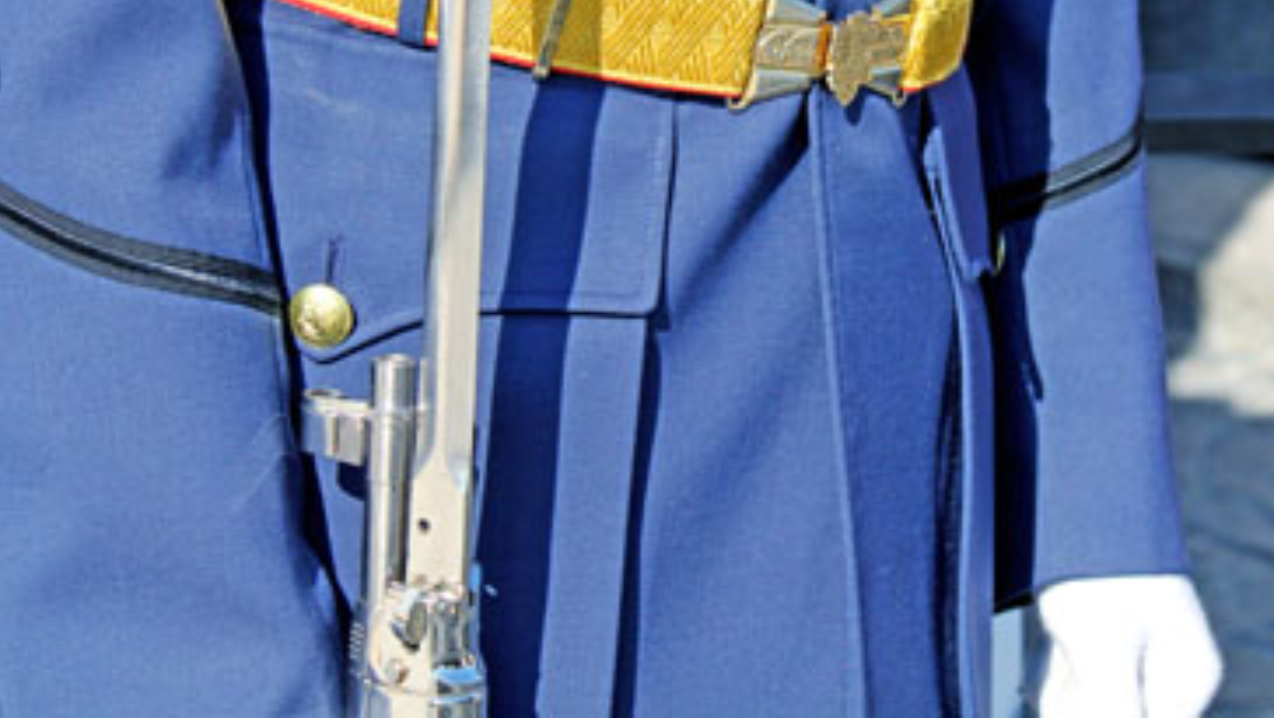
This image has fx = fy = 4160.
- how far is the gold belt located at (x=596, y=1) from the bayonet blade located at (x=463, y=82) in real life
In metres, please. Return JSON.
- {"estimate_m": 0.11}
